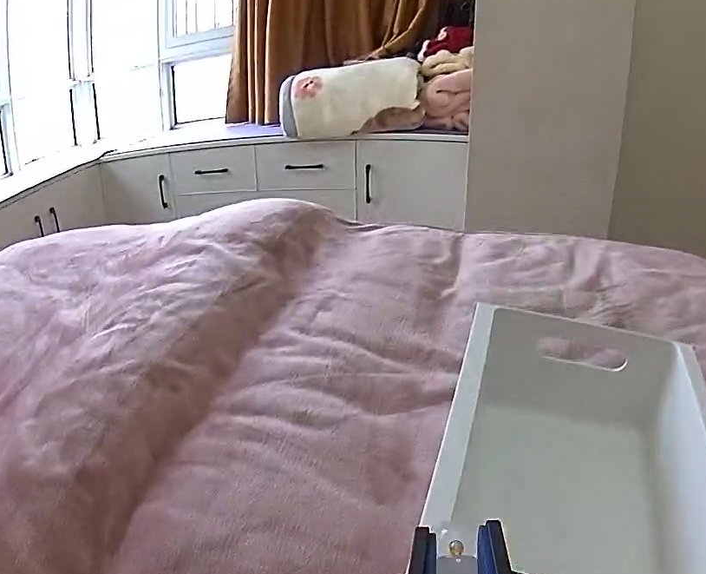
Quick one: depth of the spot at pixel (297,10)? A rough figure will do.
The depth is 197 centimetres.
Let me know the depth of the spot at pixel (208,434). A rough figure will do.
Looks like 41 centimetres.
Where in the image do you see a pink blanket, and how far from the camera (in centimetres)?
(95,418), 40 centimetres
